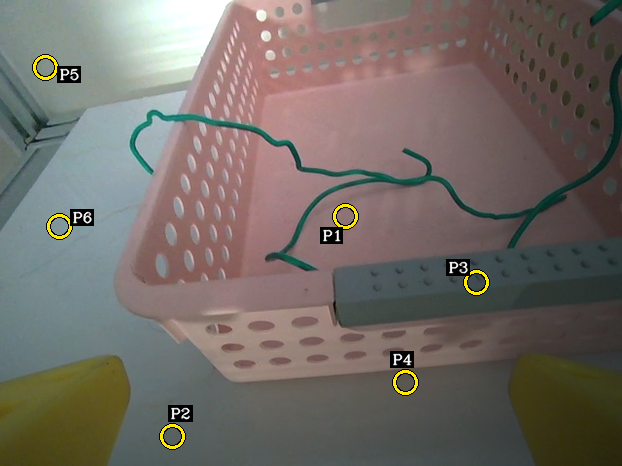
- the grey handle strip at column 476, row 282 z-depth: 0.093 m
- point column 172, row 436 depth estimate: 0.159 m
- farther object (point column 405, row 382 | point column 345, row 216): point column 345, row 216
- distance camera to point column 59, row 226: 0.269 m
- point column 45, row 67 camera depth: 0.409 m
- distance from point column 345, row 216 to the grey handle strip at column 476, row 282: 0.137 m
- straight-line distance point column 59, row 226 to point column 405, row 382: 0.253 m
